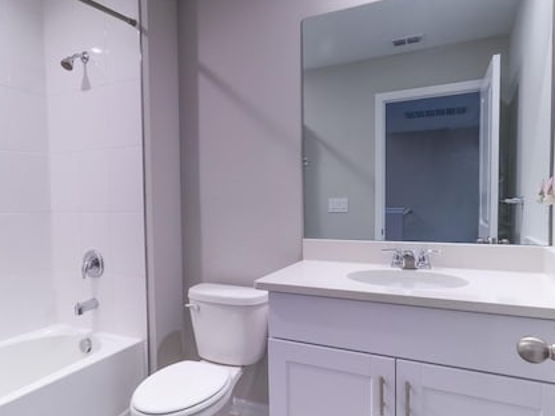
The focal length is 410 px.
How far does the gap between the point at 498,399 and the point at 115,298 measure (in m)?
1.82

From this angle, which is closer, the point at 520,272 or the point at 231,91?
the point at 520,272

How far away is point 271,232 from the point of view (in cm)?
206

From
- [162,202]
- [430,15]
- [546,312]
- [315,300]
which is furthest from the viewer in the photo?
[162,202]

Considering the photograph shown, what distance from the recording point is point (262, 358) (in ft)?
6.55

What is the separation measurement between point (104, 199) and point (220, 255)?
725mm

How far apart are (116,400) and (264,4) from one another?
2.11 meters

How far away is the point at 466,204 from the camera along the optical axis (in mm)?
1725

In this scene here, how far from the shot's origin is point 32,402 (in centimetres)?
154

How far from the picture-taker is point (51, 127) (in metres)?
2.38

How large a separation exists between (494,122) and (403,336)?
0.93 meters

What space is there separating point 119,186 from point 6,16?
112 cm

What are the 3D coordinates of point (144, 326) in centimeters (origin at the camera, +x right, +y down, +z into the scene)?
(-72, 64, 212)

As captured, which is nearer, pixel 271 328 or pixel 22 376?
pixel 271 328

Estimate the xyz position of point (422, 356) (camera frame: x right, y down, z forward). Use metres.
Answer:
(0.43, 0.45, 1.24)

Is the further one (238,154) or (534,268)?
(238,154)

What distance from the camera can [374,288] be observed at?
132 cm

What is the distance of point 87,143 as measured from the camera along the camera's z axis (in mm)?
2270

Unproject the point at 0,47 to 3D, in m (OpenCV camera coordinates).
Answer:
(-1.50, -0.87, 2.15)

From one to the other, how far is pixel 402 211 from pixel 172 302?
1275 mm

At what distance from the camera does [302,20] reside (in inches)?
78.4

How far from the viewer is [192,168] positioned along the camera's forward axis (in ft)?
7.35

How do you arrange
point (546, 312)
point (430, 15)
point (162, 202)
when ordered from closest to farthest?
point (546, 312), point (430, 15), point (162, 202)
